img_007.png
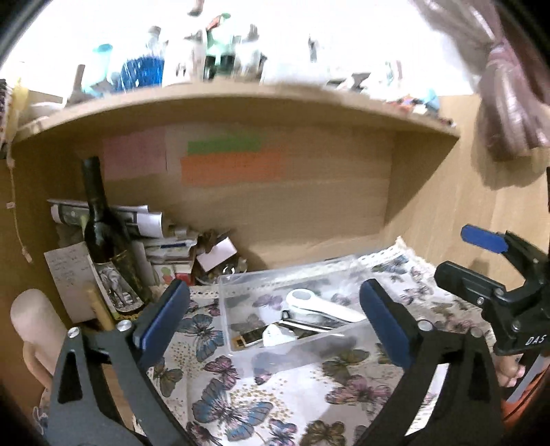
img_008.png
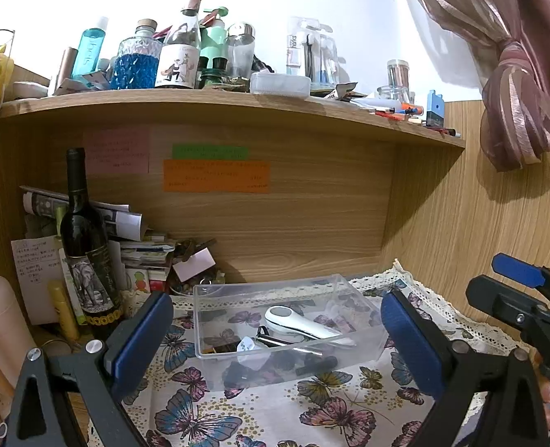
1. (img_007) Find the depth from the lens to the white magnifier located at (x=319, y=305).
31.9 centimetres.
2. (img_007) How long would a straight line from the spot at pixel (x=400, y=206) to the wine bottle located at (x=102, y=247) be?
61.9 centimetres.
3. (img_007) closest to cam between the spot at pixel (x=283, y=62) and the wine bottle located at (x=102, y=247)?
The spot at pixel (x=283, y=62).
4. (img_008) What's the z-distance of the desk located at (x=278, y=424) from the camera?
21.3 centimetres.
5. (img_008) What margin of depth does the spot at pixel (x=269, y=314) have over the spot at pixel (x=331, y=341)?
10.5 centimetres.
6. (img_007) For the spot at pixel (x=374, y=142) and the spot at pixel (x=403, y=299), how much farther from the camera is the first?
11.6 centimetres.
